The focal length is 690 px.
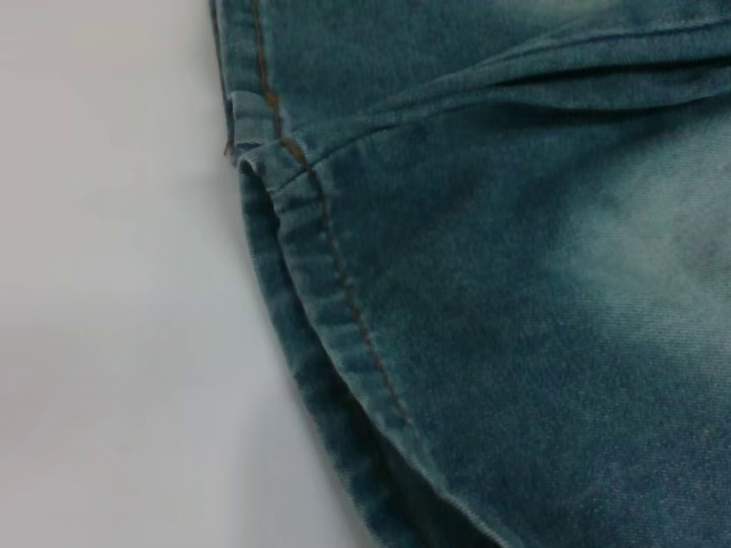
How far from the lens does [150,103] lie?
279mm

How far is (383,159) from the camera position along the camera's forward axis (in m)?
0.260

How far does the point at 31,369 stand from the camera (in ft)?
0.854

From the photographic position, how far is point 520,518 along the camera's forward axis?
0.831 feet

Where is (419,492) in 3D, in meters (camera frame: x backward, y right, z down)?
(-0.260, 0.023, 0.080)

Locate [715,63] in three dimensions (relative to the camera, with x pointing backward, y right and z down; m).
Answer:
(-0.248, 0.126, -0.076)

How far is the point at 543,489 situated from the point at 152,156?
0.634 feet

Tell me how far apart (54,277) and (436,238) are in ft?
0.479

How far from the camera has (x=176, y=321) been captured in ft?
0.867

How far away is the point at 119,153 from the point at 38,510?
13.6cm

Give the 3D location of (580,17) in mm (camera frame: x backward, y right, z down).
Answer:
(-256, 81, -95)

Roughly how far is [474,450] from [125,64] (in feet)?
0.668

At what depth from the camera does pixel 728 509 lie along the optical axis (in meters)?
0.247

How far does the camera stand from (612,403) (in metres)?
0.252

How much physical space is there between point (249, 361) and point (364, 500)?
0.067 meters

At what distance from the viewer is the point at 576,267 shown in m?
0.261

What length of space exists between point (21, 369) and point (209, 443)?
75mm

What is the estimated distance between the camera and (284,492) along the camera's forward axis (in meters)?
0.255
